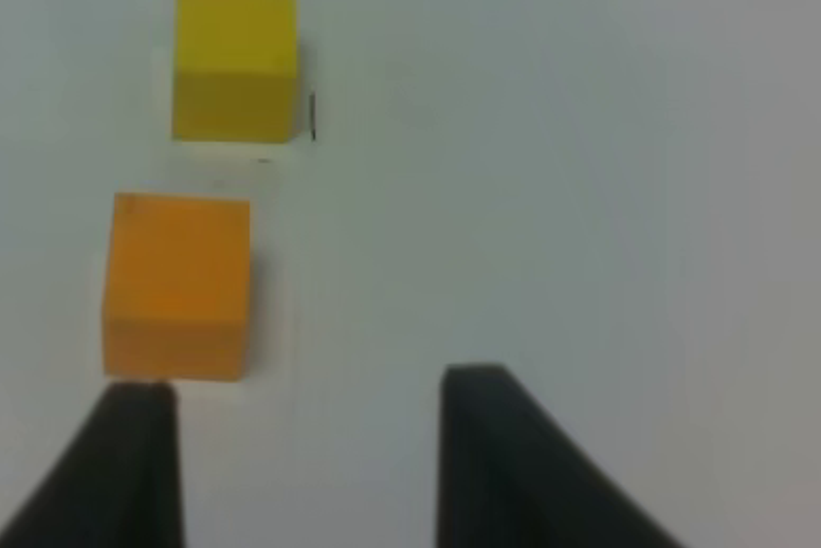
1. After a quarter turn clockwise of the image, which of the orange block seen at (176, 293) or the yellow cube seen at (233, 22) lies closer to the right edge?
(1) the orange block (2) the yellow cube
(2)
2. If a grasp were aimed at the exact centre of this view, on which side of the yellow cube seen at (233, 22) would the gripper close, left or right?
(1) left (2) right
(2)
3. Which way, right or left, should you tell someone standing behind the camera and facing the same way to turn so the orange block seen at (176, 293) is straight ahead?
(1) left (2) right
(1)
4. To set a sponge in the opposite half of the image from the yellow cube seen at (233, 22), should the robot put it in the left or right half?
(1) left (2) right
(2)
